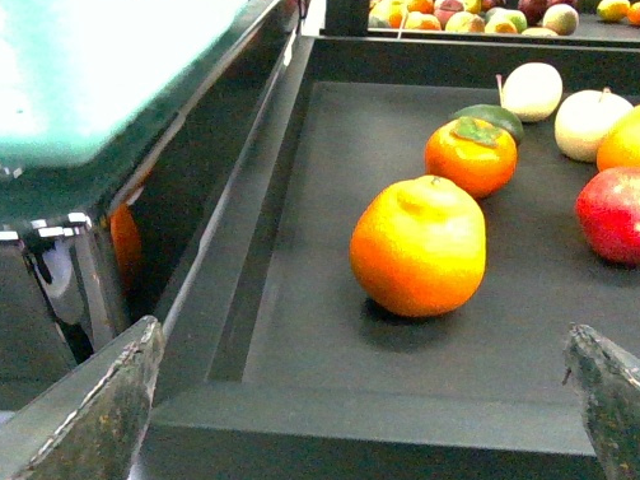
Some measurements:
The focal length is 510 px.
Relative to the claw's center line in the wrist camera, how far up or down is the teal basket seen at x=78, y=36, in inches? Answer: up: 1.7 inches
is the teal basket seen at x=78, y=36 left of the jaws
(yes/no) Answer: yes
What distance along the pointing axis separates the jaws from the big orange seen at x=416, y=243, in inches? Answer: 7.5 inches
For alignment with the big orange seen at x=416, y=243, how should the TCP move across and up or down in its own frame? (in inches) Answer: right: 2.1 inches, down: 3.7 inches
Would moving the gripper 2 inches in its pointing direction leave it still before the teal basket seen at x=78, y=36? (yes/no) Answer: yes
